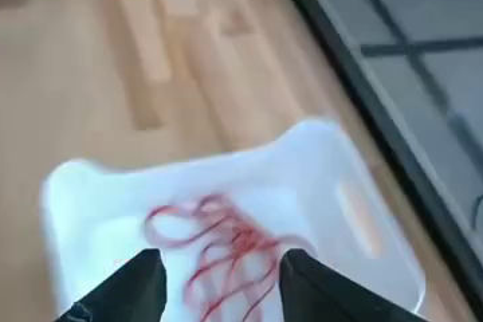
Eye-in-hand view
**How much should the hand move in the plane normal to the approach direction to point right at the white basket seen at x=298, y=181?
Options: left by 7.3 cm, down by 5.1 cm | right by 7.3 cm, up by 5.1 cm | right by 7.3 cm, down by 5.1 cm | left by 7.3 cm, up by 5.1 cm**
right by 7.3 cm, down by 5.1 cm

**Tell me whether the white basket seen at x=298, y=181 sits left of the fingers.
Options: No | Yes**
No

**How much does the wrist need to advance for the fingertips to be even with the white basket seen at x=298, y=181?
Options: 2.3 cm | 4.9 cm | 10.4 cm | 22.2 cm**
22.2 cm

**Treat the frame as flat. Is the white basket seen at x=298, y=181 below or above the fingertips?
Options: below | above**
above

